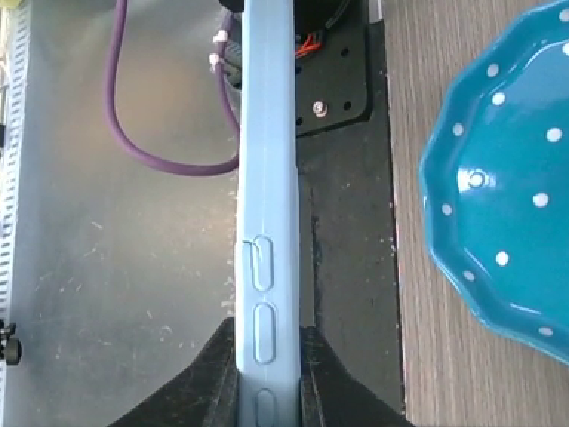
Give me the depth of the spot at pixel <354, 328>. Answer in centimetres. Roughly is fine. ~37 centimetres
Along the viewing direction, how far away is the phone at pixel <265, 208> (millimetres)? ~119 millimetres
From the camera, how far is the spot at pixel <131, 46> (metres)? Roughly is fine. ~0.59 metres
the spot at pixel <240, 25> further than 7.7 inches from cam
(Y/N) Y
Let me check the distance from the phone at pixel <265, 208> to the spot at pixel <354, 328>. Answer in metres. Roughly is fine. ~0.27 metres
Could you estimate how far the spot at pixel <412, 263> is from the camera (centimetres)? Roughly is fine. ~36 centimetres
